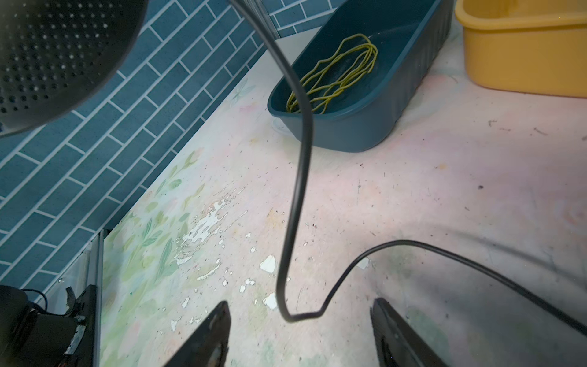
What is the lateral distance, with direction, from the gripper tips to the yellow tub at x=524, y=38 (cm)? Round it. 16 cm right, approximately.
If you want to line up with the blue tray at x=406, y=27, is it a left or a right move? Right, judging by the image.
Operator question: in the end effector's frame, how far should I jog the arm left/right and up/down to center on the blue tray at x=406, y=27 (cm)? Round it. You'd move 16 cm right and 15 cm up.
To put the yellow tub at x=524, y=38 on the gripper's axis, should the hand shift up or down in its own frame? Move the gripper up.
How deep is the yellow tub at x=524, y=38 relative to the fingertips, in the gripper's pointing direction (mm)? Around 111 mm forward.
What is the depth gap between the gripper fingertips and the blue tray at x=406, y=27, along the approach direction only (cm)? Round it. Still 31 cm.
